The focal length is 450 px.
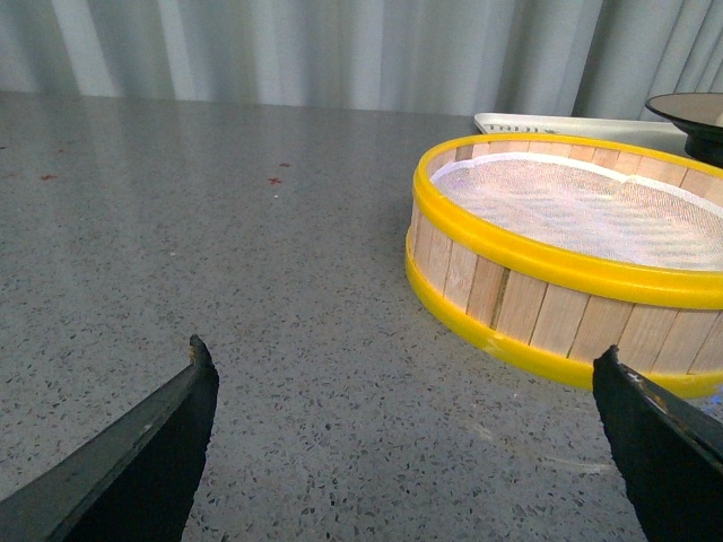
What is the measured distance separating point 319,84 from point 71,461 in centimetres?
71.8

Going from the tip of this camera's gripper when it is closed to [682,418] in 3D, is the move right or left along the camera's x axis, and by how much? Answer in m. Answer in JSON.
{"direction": "right", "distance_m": 0.046}

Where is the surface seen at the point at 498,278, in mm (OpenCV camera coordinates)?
(65, 0, 213)

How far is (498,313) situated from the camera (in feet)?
0.72

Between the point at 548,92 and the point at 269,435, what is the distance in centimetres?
68.5

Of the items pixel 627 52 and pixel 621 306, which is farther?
pixel 627 52

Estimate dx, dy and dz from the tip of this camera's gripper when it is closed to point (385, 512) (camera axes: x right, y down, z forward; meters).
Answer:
(0.000, 0.062, 0.058)

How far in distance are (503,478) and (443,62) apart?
2.132 ft

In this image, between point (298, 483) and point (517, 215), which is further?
point (517, 215)

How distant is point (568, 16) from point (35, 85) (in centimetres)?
81.7

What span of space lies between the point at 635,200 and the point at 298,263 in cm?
26.0

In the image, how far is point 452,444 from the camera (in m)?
0.18

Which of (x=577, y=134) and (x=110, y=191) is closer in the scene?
(x=110, y=191)

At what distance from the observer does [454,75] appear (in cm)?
68.0

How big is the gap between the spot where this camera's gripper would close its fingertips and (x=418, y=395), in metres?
0.11

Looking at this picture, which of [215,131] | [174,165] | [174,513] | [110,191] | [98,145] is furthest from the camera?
[215,131]

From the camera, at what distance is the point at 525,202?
1.108 ft

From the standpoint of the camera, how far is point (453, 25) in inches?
25.48

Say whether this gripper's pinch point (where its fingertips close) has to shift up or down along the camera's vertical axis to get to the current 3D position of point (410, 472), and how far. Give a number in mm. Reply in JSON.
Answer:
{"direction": "down", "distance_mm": 54}

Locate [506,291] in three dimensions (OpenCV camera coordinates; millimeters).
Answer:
(69, 7, 213)

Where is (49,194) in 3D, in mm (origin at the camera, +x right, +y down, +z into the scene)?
(-268, -71, 384)

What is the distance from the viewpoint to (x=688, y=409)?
7.9cm

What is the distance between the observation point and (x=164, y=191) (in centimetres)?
40.0

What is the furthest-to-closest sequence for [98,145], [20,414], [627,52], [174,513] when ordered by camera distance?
[627,52] > [98,145] > [20,414] > [174,513]

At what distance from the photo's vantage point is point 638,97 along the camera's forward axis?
669 mm

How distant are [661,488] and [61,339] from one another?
255 millimetres

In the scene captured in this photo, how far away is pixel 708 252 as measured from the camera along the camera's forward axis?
0.923 feet
